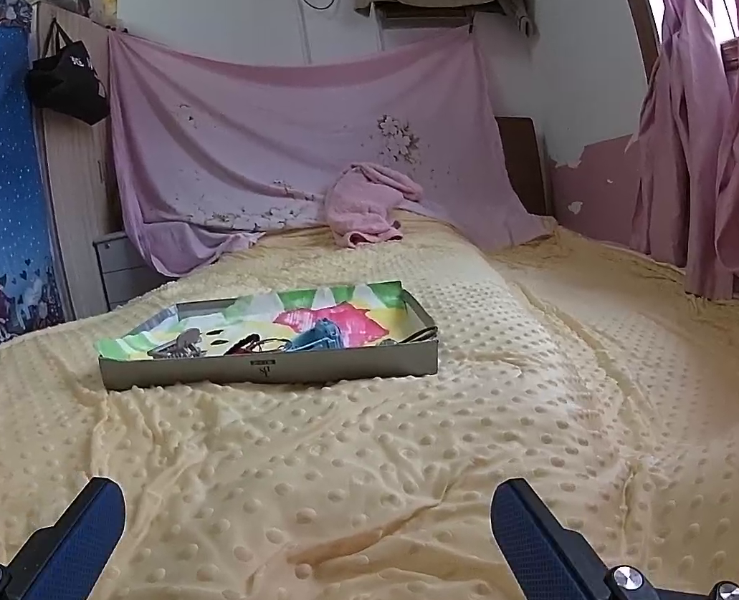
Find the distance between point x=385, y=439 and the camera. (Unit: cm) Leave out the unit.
29
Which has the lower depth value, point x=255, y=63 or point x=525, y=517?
point x=525, y=517
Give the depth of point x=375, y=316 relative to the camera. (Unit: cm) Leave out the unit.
60
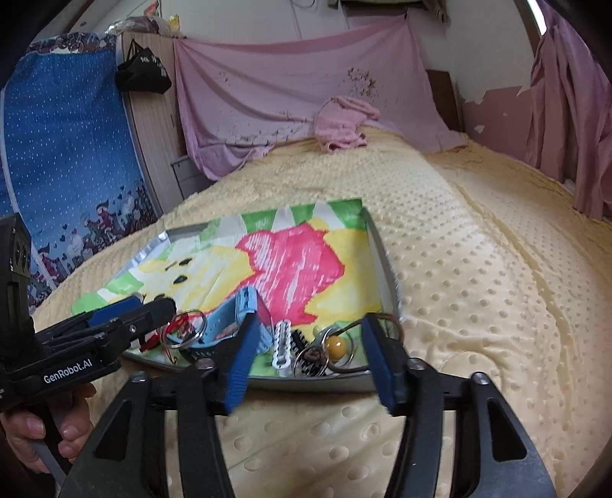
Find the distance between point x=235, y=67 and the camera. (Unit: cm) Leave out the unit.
116
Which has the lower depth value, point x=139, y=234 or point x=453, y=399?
point x=453, y=399
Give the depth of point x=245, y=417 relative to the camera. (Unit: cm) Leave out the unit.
12
